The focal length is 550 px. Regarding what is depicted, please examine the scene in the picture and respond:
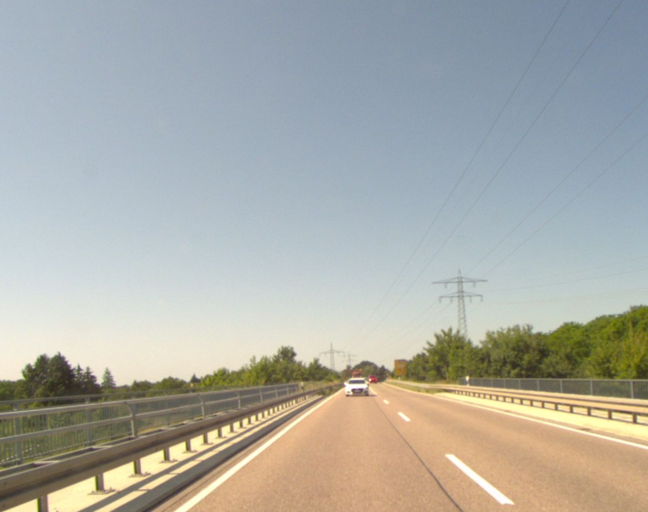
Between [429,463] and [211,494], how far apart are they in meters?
3.88

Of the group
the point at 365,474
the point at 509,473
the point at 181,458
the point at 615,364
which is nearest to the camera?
the point at 509,473

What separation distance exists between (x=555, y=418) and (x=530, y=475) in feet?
28.6

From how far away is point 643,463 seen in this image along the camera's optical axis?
8311 millimetres

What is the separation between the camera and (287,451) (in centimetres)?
1163

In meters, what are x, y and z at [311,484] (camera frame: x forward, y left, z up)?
(7.94, 0.21, -3.49)

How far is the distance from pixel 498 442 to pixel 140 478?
7471 mm

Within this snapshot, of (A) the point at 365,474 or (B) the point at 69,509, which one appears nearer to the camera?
(B) the point at 69,509

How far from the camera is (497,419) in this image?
646 inches

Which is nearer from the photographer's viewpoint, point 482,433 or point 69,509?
point 69,509

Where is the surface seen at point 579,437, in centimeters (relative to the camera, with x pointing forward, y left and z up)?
(1168, -587, -408)

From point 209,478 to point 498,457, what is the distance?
524cm

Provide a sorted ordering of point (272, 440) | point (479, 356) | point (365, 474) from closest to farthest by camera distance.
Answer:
point (365, 474)
point (272, 440)
point (479, 356)

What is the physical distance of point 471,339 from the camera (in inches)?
2888

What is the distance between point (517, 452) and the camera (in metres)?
9.83

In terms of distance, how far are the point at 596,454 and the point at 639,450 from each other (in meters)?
1.03

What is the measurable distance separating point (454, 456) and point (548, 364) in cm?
4507

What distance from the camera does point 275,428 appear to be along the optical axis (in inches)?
655

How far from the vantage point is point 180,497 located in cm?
733

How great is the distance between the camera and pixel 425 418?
57.9 ft

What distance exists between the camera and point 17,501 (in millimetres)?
4755

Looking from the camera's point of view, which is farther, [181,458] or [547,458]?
[181,458]

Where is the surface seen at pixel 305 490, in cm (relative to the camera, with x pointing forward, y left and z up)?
(756, 28, -342)
